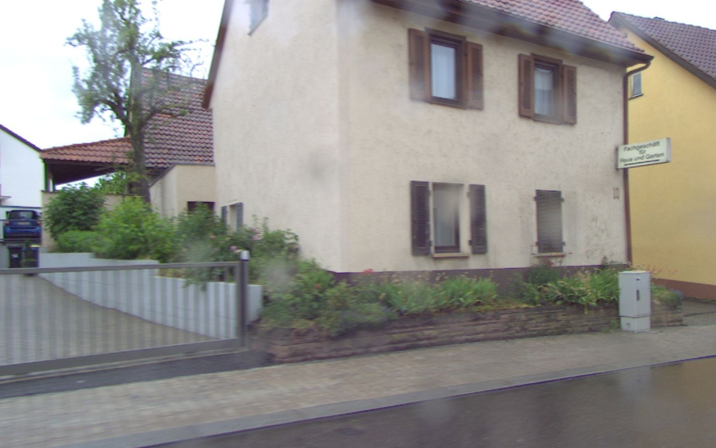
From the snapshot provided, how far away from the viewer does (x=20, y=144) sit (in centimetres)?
3819

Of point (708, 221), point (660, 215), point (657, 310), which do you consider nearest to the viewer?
point (657, 310)

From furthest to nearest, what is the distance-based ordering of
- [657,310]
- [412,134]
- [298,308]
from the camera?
[657,310]
[412,134]
[298,308]

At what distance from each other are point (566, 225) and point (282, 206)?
6.17m

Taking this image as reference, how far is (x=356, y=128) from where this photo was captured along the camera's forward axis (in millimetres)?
8597

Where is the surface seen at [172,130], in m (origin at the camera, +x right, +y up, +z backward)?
(-7.62, 3.68, -20.77)

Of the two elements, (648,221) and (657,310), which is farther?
(648,221)

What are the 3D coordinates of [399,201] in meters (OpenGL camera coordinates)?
(0.73, 0.38, -9.02)

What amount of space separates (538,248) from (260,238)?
18.6 feet

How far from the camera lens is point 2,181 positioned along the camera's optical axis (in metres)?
37.0

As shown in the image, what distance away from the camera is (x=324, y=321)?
719 cm

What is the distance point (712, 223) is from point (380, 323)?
13.2 meters

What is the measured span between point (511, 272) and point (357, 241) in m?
3.25

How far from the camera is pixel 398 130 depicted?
9023 millimetres

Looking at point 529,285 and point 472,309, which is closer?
point 472,309

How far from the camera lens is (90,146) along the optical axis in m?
18.5

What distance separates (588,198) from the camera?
11.7 meters

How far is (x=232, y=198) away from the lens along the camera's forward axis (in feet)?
42.6

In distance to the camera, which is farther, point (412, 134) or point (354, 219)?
point (412, 134)

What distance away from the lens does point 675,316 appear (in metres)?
11.6

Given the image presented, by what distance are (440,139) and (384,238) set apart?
2.16 metres

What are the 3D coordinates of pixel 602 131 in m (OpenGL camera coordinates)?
(5.60, 2.02, -12.11)

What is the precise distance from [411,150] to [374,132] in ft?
2.70
